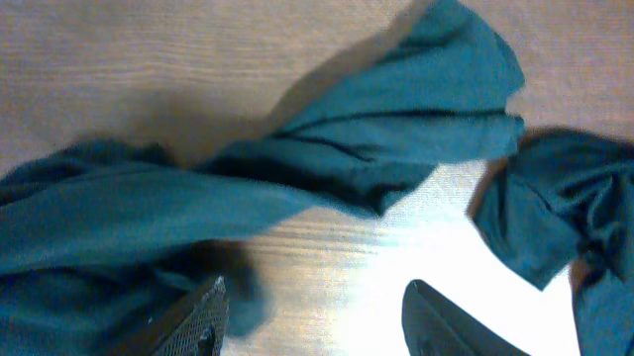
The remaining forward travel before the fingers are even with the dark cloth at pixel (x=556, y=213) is 184 mm.
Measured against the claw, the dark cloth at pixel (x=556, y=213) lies right.
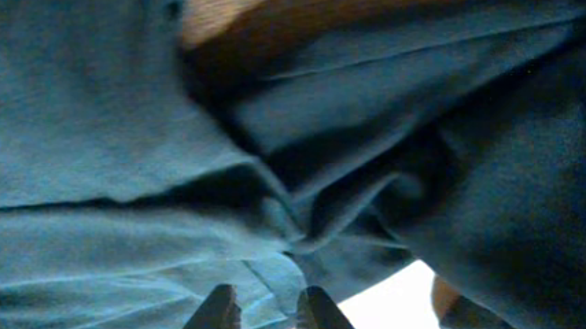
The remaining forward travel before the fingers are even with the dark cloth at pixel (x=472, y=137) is 45 mm.
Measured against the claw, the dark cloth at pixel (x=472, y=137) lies right.
